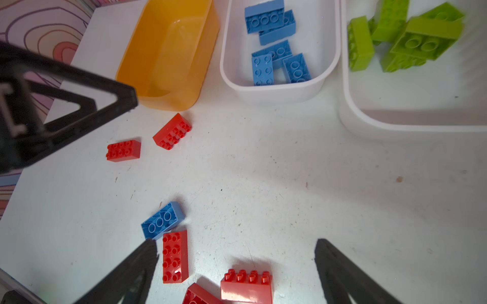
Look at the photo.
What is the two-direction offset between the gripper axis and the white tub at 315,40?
right 5.7 inches / up 4.5 inches
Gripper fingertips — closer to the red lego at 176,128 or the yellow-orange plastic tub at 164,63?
the red lego
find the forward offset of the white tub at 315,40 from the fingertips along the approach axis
roughly 11.1 inches
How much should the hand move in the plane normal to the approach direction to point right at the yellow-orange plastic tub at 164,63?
left 6.0 inches / up 3.1 inches
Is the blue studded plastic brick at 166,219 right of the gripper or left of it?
left
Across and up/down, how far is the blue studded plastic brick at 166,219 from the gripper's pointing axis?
left 4.2 inches / down 5.1 inches
